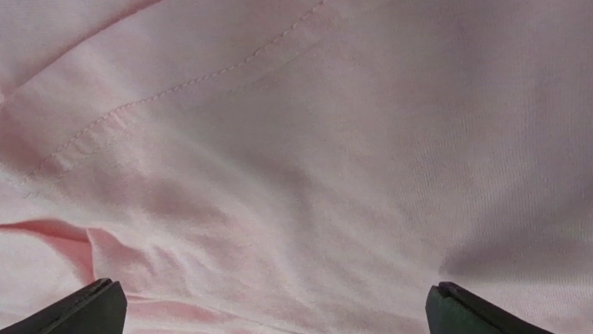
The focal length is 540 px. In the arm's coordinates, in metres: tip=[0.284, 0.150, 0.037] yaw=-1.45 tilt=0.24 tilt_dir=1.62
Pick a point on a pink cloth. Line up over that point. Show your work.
Pink cloth: pixel (332, 117)
Where the gripper would land: (291, 228)
Offset right in the picture ≈ 0.010 m
Offset up in the picture ≈ 0.044 m
Picture right, in the arm's axes = (cos(yaw), sin(yaw)) = (cos(-1.45), sin(-1.45)) = (0.121, -0.993)
Picture up, in the arm's axes = (-sin(yaw), cos(yaw)) = (0.993, 0.121)
Move = offset right × picture right + offset up × picture up = 0.010 × (0.121, -0.993) + 0.044 × (0.993, 0.121) = (0.045, -0.005) m
New position = tip + move = (0.284, 0.150) + (0.045, -0.005) = (0.329, 0.145) m
Length of the move = √(0.045² + (-0.005)²) = 0.045 m
Lined up before moving (within 0.02 m)? 0.045 ≥ 0.02, so no
